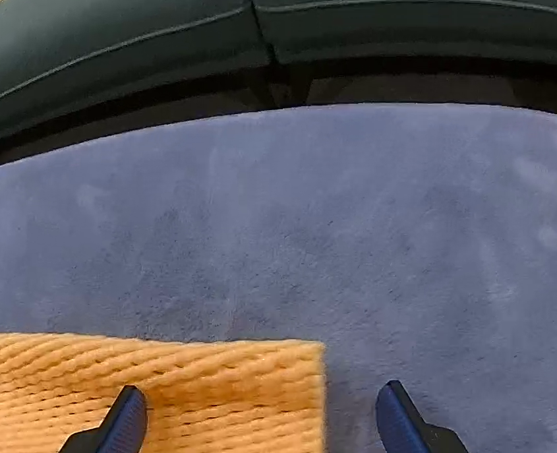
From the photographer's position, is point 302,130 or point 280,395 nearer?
point 280,395

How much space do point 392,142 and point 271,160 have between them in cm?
5.2

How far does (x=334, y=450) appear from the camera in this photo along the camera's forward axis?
10.6 cm

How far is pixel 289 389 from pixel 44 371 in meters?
0.087

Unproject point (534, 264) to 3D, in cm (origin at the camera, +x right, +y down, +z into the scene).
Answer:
(9.3, 1.0, 12.7)

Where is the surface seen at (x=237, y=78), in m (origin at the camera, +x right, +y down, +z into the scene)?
(-0.070, -0.268, 0.699)

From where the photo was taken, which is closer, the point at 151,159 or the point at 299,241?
the point at 299,241

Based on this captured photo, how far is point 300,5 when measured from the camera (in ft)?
1.713

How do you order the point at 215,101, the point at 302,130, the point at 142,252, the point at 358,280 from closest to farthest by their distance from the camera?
the point at 358,280 < the point at 142,252 < the point at 302,130 < the point at 215,101

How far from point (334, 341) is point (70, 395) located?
0.092 m

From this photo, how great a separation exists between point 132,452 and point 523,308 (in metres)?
0.131

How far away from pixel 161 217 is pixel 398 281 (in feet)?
0.319

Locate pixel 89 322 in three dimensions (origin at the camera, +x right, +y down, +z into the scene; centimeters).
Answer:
(-7.4, 3.6, 14.5)

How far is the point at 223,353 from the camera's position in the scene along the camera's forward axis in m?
0.114

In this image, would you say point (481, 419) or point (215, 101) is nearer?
point (481, 419)

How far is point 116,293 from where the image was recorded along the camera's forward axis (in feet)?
0.491

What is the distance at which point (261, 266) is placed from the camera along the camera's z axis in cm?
14.5

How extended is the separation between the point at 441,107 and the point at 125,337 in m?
0.167

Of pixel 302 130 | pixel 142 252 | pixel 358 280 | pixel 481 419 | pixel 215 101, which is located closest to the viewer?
pixel 481 419

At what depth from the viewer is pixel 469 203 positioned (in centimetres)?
14.5

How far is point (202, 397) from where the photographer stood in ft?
0.368

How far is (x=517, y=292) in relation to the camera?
0.403 feet

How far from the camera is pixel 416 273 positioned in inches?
5.24
